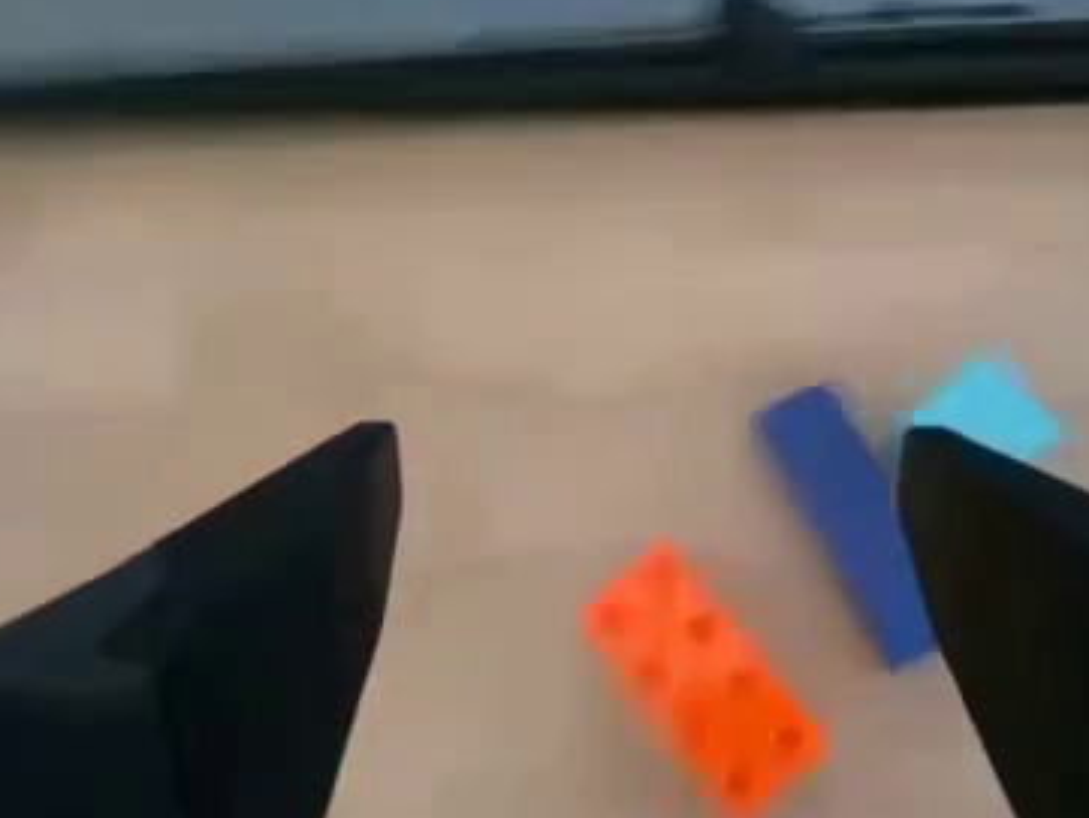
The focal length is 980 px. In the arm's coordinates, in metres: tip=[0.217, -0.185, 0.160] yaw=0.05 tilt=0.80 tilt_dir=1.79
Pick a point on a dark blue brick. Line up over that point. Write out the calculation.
Dark blue brick: pixel (849, 520)
Going straight down, the gripper lands at: (720, 615)
Gap right in the picture ≈ 0.035 m
Gap up in the picture ≈ 0.024 m
Picture right, in the arm's axes = (cos(yaw), sin(yaw)) = (cos(0.05), sin(0.05)) = (0.999, 0.050)
Picture up, in the arm's axes = (-sin(yaw), cos(yaw)) = (-0.050, 0.999)
Move = gap right · picture right + gap up · picture up = 0.035 · (0.999, 0.050) + 0.024 · (-0.050, 0.999) = (0.034, 0.026) m
Goal = tip + move = (0.217, -0.185) + (0.034, 0.026) = (0.251, -0.159) m
Distance to move = √(0.034² + 0.026²) = 0.043 m
Lined up already (within 0.02 m)? 0.043 ≥ 0.02, so no
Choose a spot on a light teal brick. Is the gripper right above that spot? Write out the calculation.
Light teal brick: pixel (984, 405)
Going straight down, the gripper lands at: (720, 615)
Gap right in the picture ≈ 0.074 m
Gap up in the picture ≈ 0.054 m
Picture right, in the arm's axes = (cos(yaw), sin(yaw)) = (cos(0.05), sin(0.05)) = (0.999, 0.050)
Picture up, in the arm's axes = (-sin(yaw), cos(yaw)) = (-0.050, 0.999)
Move = gap right · picture right + gap up · picture up = 0.074 · (0.999, 0.050) + 0.054 · (-0.050, 0.999) = (0.071, 0.058) m
Goal = tip + move = (0.217, -0.185) + (0.071, 0.058) = (0.288, -0.127) m
Distance to move = √(0.071² + 0.058²) = 0.092 m
Lined up (within 0.02 m)? 0.092 ≥ 0.02, so no
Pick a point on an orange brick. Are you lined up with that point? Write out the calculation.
Orange brick: pixel (710, 677)
Going straight down, the gripper lands at: (720, 615)
Gap right in the picture ≈ -0.003 m
Gap up in the picture ≈ -0.015 m
Picture right, in the arm's axes = (cos(yaw), sin(yaw)) = (cos(0.05), sin(0.05)) = (0.999, 0.050)
Picture up, in the arm's axes = (-sin(yaw), cos(yaw)) = (-0.050, 0.999)
Move = gap right · picture right + gap up · picture up = -0.003 · (0.999, 0.050) + (-0.015) · (-0.050, 0.999) = (-0.002, -0.015) m
Goal = tip + move = (0.217, -0.185) + (-0.002, -0.015) = (0.215, -0.200) m
Distance to move = √((-0.002)² + (-0.015)²) = 0.015 m
Lined up (within 0.02 m)? 0.015 < 0.02, so yes
